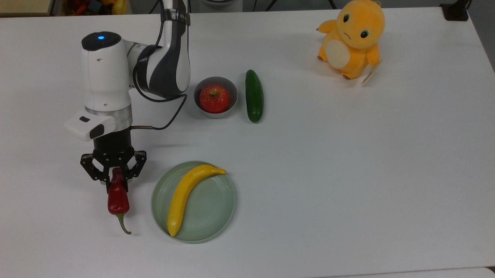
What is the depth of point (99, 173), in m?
0.778
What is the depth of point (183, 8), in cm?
68.3
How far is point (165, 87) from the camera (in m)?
0.687
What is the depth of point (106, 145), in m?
0.705
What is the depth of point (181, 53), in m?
0.692
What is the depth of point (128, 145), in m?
0.737
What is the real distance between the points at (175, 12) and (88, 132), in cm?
28.1
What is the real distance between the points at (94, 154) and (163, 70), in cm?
24.2
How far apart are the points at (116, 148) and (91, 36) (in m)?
0.226
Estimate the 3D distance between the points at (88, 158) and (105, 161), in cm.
3.8
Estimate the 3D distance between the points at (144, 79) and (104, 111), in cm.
9.8
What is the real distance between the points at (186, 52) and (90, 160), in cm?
31.5
